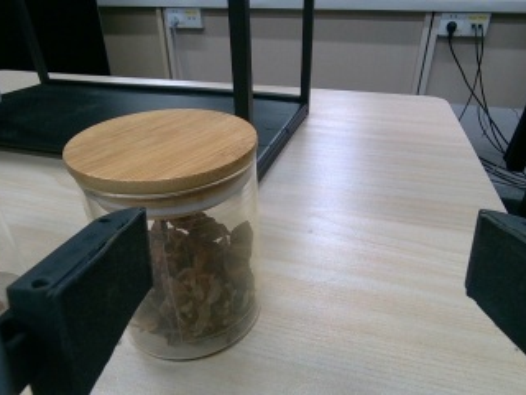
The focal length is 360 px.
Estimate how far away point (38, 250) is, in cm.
21.0
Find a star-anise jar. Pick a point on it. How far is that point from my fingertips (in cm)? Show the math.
Where the fingertips would meet: at (302, 225), depth ≈ 11.2 cm
Star-anise jar: at (165, 160), depth ≈ 11.3 cm
Ahead = object depth - fingertip depth = 11.3 - 11.2 = 0.1 cm
Right of the fingertips ≈ -4.3 cm
Down from the fingertips ≈ -2.1 cm
Total distance = sqrt(ahead^2 + right^2 + down^2) = sqrt(0.1^2 + (-4.3)^2 + (-2.1)^2) = 4.8 cm
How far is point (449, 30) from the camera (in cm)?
139.2
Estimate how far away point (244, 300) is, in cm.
14.9
